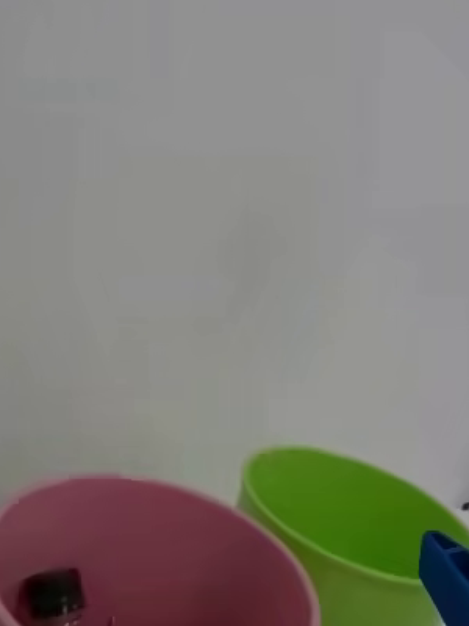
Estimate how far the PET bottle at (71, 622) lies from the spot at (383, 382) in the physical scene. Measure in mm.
484
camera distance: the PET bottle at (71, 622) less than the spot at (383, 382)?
Yes.
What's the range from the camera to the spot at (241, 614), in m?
0.338
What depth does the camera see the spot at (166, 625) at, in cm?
36.3
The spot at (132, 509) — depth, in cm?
35.9
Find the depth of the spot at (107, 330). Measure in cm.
46.7
